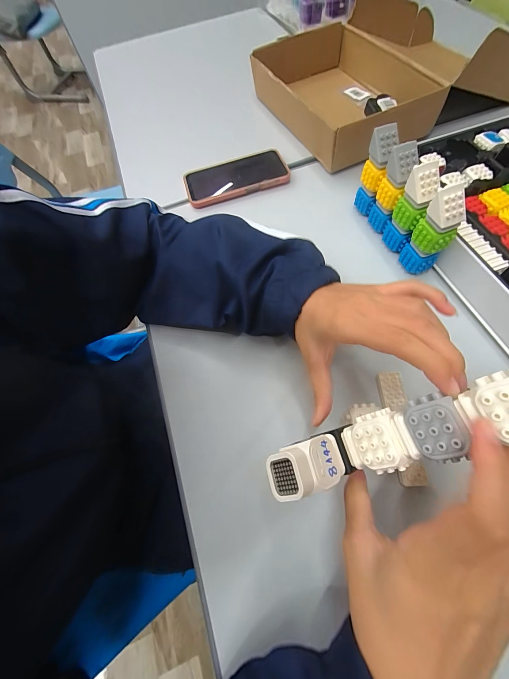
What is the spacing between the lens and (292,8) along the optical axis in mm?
571

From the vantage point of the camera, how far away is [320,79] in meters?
0.499

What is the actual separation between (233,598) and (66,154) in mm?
2141

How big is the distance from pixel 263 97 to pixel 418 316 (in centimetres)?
56.7

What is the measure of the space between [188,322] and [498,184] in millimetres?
442

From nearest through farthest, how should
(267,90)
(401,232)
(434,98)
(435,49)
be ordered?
(401,232) < (434,98) < (267,90) < (435,49)

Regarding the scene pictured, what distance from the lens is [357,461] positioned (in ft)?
0.629

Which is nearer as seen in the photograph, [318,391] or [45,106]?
[318,391]

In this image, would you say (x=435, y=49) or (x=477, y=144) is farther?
(x=435, y=49)

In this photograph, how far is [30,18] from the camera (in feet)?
4.492

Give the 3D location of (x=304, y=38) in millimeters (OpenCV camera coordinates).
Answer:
(98, -593, 452)

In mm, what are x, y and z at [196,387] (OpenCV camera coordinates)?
(-64, 52, 319)

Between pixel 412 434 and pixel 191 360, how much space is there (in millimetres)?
239

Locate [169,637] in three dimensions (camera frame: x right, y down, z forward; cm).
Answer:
(-20.4, 73.4, 76.2)

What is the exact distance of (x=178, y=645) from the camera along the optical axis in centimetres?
75.1

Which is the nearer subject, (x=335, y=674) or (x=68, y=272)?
(x=335, y=674)

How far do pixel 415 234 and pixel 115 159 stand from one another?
1.772 meters

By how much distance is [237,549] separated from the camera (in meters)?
0.256

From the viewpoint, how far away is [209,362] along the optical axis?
32.4cm

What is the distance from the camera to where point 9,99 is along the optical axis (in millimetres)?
1741

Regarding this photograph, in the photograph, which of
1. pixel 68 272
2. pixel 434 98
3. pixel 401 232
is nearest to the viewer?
pixel 68 272

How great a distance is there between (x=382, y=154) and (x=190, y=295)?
28.2cm

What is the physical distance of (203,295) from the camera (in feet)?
0.940
